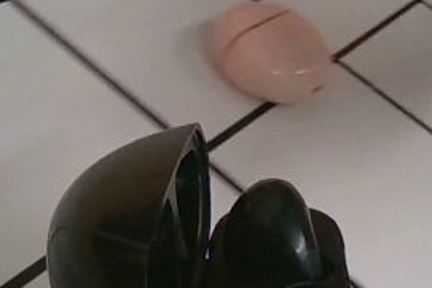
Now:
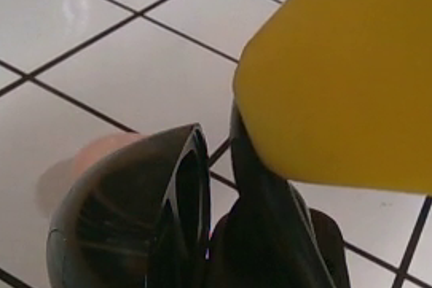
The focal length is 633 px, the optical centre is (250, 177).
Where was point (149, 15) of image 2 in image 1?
out of view
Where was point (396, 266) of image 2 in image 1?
out of view
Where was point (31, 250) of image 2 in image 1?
[165, 94]
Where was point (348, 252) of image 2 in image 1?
out of view
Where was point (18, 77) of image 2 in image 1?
out of view
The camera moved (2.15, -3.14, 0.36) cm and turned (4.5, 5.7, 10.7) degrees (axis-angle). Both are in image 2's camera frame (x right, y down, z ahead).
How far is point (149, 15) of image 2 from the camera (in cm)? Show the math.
In image 1: out of view, so can't triangulate
Estimated depth: about 38.7 cm
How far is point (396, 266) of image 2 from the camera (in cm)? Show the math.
In image 1: out of view, so can't triangulate
Estimated depth: about 27.7 cm
